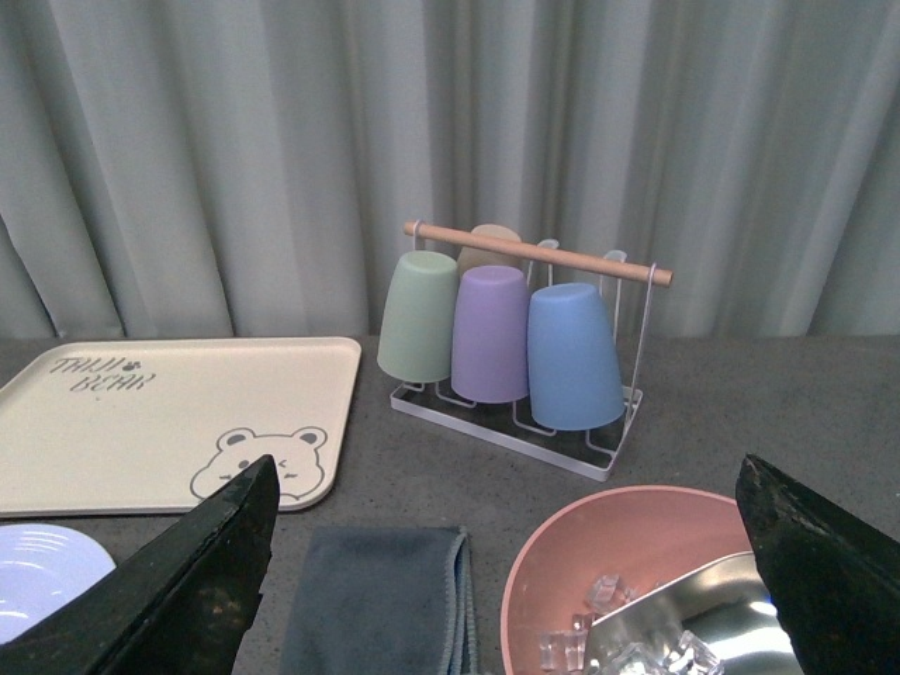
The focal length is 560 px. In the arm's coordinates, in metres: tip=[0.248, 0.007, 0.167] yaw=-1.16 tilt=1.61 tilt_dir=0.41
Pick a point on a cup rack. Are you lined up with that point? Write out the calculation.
Cup rack: at (532, 446)
Going straight down, the gripper lands: below the picture
Offset right in the picture ≈ 0.057 m
Offset up in the picture ≈ 0.331 m
Picture right, in the arm's axes = (cos(yaw), sin(yaw)) = (cos(-1.16), sin(-1.16)) = (0.399, -0.917)
Picture up, in the arm's axes = (-sin(yaw), cos(yaw)) = (0.917, 0.399)
Move = offset right × picture right + offset up × picture up = 0.057 × (0.399, -0.917) + 0.331 × (0.917, 0.399) = (0.326, 0.080) m
Goal = tip + move = (0.248, 0.007) + (0.326, 0.080) = (0.574, 0.087) m
Distance to move = √(0.326² + 0.080²) = 0.336 m
Lined up (within 0.02 m)? 0.336 ≥ 0.02, so no
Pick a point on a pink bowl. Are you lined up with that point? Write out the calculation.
Pink bowl: at (619, 561)
Going straight down, the gripper lands: below the picture
Offset right in the picture ≈ 0.091 m
Offset up in the picture ≈ 0.169 m
Picture right, in the arm's axes = (cos(yaw), sin(yaw)) = (cos(-1.16), sin(-1.16)) = (0.399, -0.917)
Picture up, in the arm's axes = (-sin(yaw), cos(yaw)) = (0.917, 0.399)
Move = offset right × picture right + offset up × picture up = 0.091 × (0.399, -0.917) + 0.169 × (0.917, 0.399) = (0.191, -0.016) m
Goal = tip + move = (0.248, 0.007) + (0.191, -0.016) = (0.439, -0.009) m
Distance to move = √(0.191² + (-0.016)²) = 0.192 m
Lined up (within 0.02 m)? 0.192 ≥ 0.02, so no
